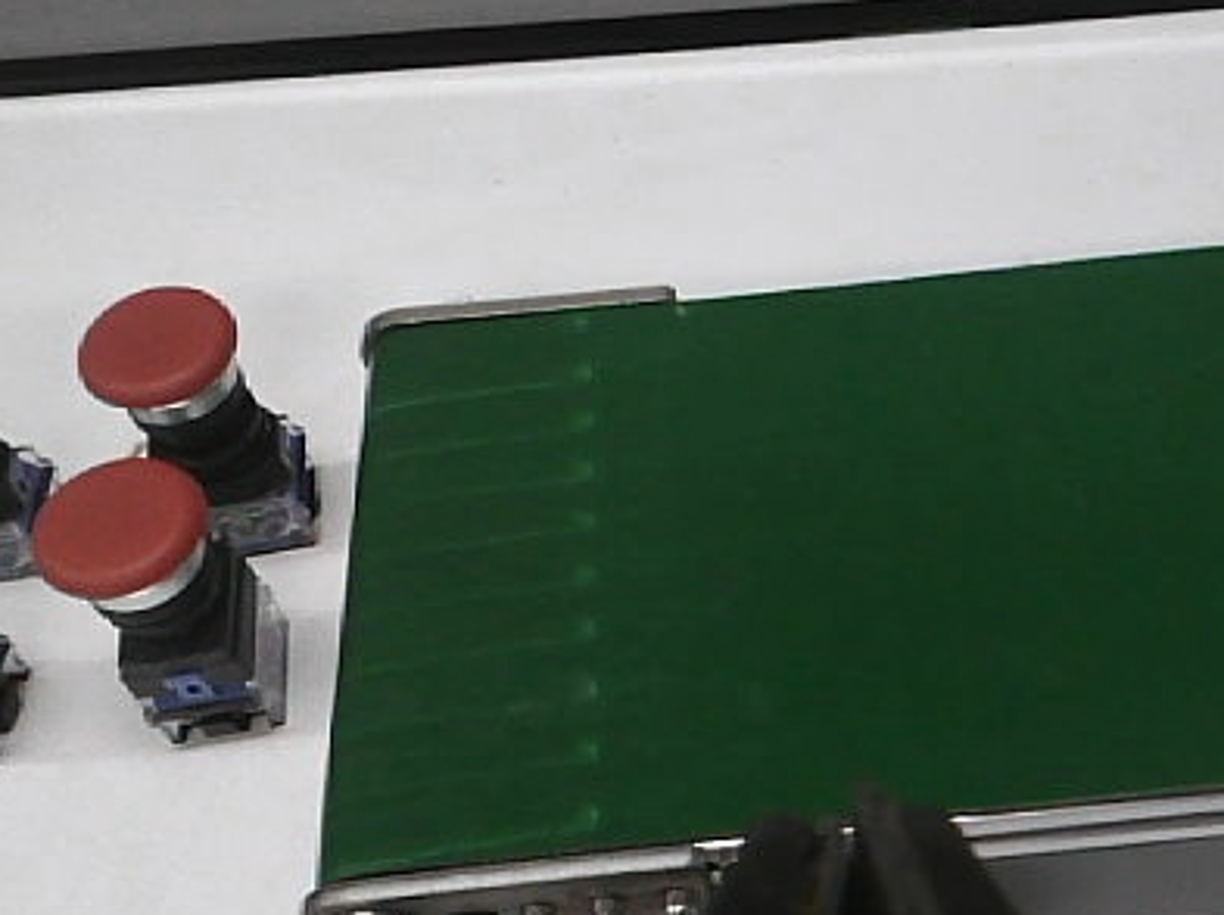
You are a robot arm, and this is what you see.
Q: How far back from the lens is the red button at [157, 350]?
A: 0.38 m
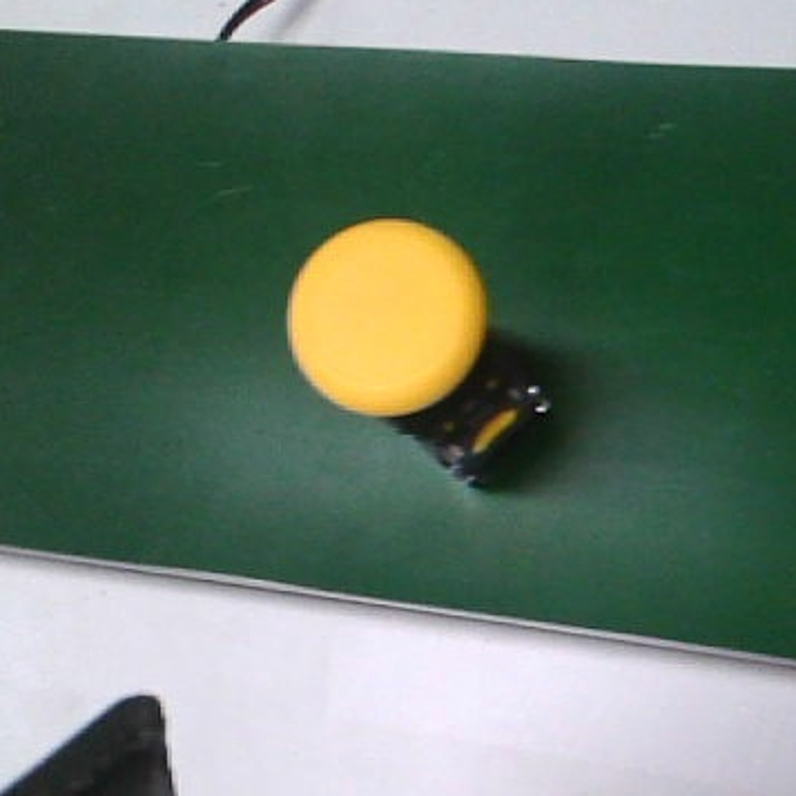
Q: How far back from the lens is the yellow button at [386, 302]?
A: 0.20 m
